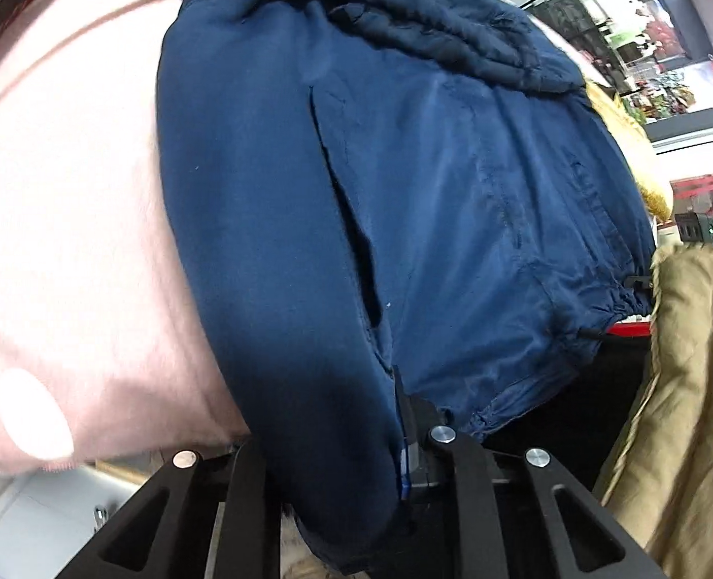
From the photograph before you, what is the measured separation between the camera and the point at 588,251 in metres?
0.281

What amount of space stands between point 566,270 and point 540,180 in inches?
3.74

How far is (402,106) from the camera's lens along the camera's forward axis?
20.2cm

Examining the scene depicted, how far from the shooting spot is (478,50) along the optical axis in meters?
0.239

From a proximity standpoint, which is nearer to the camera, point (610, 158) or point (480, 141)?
point (480, 141)

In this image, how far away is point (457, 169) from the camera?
21.4 cm

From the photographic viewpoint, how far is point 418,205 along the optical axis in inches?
7.68

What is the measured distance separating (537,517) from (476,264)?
17.9 centimetres

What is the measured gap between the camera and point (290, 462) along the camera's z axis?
7.2cm

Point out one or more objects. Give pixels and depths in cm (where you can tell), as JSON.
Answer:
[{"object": "pink blanket", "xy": [59, 208]}, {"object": "jacket", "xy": [413, 198], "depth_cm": 19.4}]

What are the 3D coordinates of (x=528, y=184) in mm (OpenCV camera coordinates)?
(167, -103, 260)

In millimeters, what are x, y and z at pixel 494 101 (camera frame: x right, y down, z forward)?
(146, -202, 267)

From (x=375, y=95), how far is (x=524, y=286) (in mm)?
185

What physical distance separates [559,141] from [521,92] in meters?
0.079

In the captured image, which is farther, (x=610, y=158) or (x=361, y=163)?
(x=610, y=158)

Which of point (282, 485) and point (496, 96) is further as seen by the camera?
point (496, 96)

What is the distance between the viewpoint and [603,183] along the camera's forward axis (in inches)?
11.56

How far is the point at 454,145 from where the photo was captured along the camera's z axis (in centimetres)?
21.7
